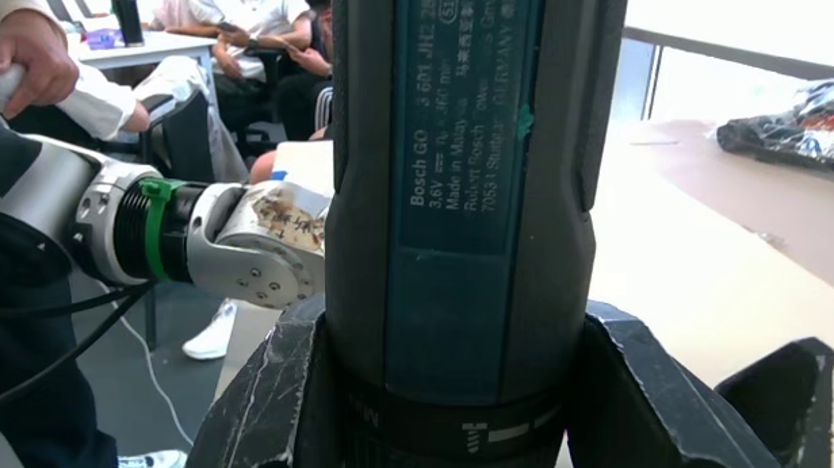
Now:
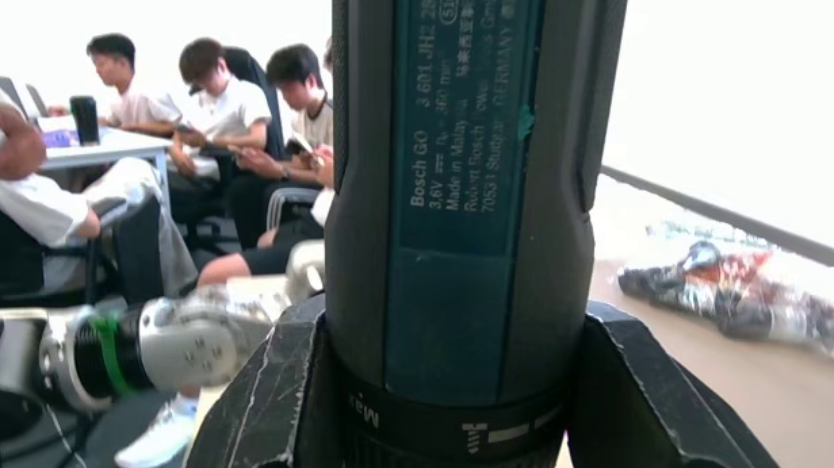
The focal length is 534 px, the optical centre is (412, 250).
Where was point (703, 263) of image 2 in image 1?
[830, 104]
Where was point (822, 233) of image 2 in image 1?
out of view
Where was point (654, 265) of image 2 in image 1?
[763, 115]
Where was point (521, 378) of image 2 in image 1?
on the gripper
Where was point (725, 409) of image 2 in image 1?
on the gripper
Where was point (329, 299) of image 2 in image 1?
on the gripper
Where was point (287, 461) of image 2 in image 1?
on the gripper
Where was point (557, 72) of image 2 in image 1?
on the gripper
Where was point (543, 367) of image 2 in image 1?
on the gripper
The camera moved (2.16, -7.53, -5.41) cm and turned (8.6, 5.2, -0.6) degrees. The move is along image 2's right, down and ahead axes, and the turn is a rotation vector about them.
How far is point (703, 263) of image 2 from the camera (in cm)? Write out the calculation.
In image 1: (830, 104)
Lens distortion: small
Without the rotation = (830, 104) rotated by (-8.6, -5.2, 0.6) degrees = (748, 197)
Disparity in y = 197 − 263 = -66 px
Pixels from centre = 197 − 250 = -53 px
Depth = (focal length × move down − pixels from centre × move ahead) / disparity = (534 × (-7.53) − (-53) × (-5.41)) / (-66) = (-4021.02 − 286.73) / (-66) = -4307.75 / (-66) = 65.3 cm
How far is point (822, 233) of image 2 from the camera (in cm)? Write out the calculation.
In image 1: out of view, so can't triangulate
Depth ≈ 78.5 cm
